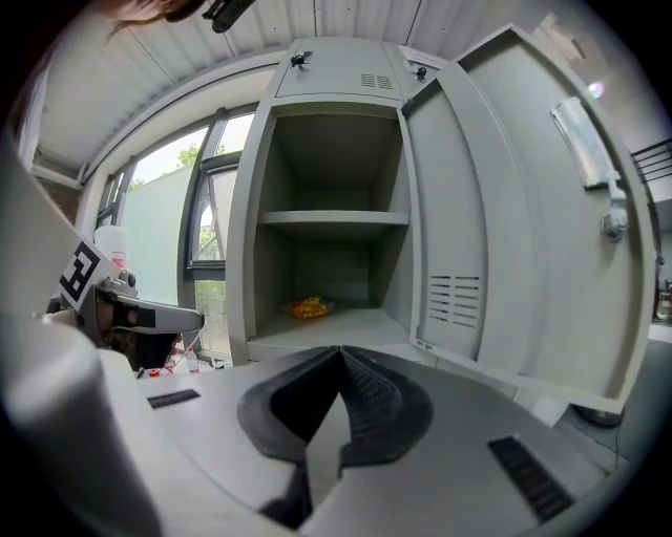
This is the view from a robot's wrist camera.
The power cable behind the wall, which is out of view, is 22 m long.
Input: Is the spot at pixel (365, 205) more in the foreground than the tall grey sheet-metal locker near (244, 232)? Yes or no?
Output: no
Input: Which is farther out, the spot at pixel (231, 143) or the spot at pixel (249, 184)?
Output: the spot at pixel (231, 143)
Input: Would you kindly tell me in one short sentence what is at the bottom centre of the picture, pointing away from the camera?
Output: It is a gripper with two black fingers.
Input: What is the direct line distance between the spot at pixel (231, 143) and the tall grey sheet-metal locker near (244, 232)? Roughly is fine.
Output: 150 cm
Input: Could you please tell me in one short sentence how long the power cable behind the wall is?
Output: The power cable behind the wall is 22 m long.
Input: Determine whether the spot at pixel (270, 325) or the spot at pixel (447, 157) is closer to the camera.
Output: the spot at pixel (447, 157)
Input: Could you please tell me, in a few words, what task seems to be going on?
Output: Retrieving or placing an item
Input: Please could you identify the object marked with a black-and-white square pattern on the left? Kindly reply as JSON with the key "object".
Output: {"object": "fiducial marker"}
